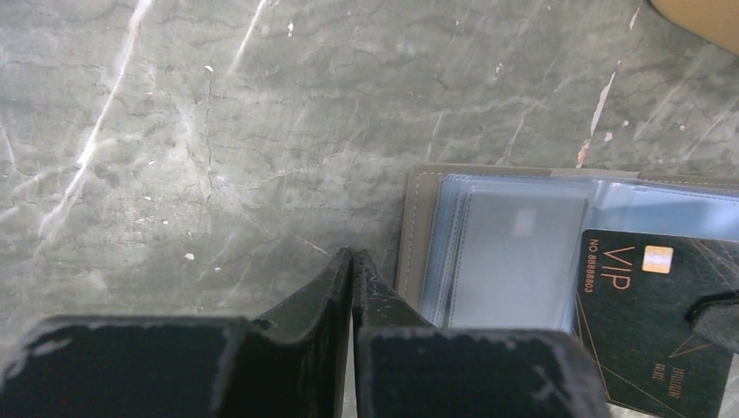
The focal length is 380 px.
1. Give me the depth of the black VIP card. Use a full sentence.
In this image, the depth of the black VIP card is roughly 14.4 cm.
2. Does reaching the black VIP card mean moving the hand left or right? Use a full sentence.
Relative to the gripper, the black VIP card is on the right.
